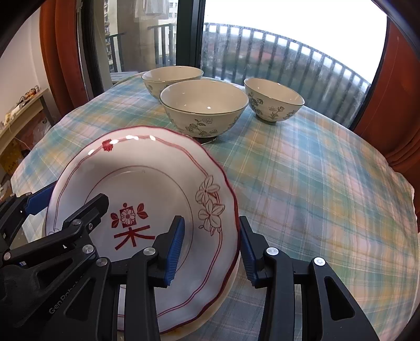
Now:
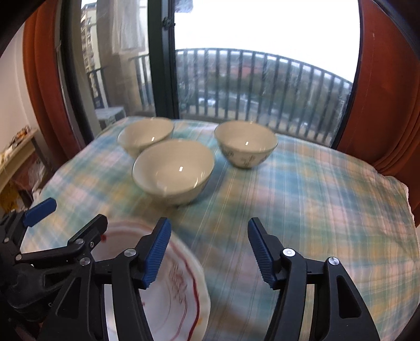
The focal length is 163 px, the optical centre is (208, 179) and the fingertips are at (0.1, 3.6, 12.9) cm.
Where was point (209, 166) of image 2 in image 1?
[242, 102]
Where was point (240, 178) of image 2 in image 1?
[265, 130]
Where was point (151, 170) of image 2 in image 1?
[179, 101]
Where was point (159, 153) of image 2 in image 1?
[190, 87]
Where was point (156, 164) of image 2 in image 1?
[185, 97]
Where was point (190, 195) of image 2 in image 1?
[222, 121]
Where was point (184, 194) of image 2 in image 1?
[216, 118]
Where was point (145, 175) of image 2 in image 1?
[173, 103]
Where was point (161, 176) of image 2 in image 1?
[190, 108]
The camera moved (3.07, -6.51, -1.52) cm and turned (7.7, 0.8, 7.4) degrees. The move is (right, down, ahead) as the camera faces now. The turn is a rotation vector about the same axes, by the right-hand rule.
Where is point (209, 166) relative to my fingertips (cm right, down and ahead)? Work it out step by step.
Match in image 1: (242, 102)
Lens distortion: too large to triangulate
Estimated depth ≈ 23.6 cm
Right of the camera = (x - centre x) × depth / focal length = (209 - 208) × 23.6 / 163 = 0.1 cm
Down from the camera = (y - centre y) × depth / focal length = (166 - 179) × 23.6 / 163 = -1.9 cm
From the fingertips = (right, down, depth) - fingertips = (0.1, -1.9, 23.6) - (0.1, 3.6, 12.9) = (0.0, -5.5, 10.7) cm
Is that point where the fingertips would close? no
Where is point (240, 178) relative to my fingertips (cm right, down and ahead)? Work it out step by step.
Match in image 1: (265, 130)
Lens distortion: too large to triangulate
Estimated depth ≈ 31.0 cm
Right of the camera ≈ 6.2 cm
Down from the camera ≈ -0.3 cm
From the fingertips = (right, down, depth) - fingertips = (6.2, -0.3, 31.0) - (0.1, 3.6, 12.9) = (6.1, -3.9, 18.1) cm
Is that point where the fingertips would close? no
